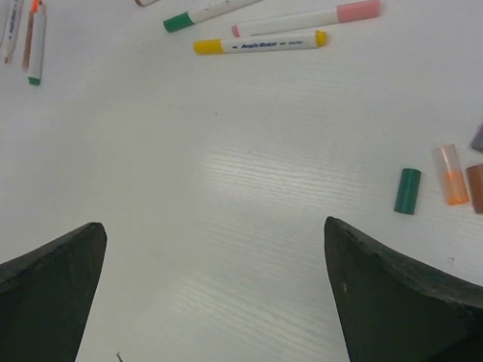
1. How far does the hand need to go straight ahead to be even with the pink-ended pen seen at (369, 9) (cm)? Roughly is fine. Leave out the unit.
19
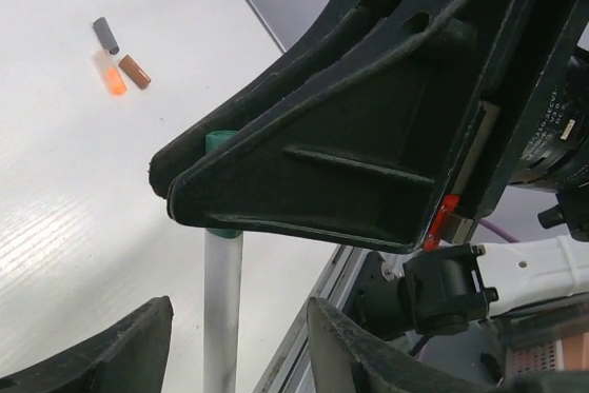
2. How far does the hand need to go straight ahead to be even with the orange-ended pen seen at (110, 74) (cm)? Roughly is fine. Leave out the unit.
28
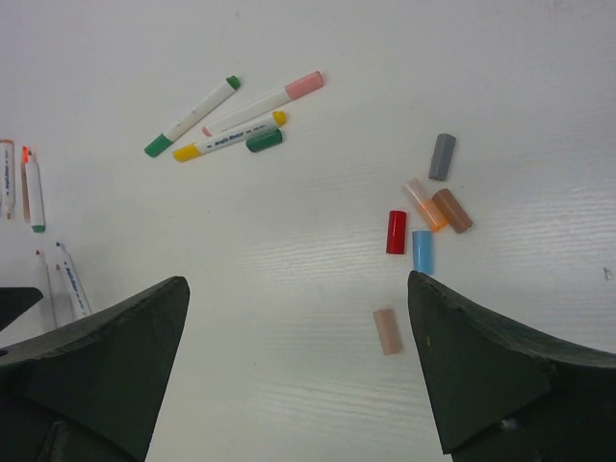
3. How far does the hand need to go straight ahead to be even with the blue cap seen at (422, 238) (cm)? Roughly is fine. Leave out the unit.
8
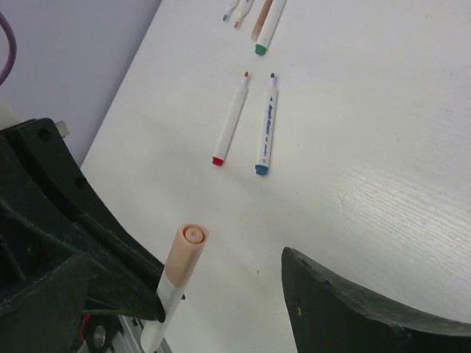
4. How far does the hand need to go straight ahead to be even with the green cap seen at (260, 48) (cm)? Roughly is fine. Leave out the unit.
30
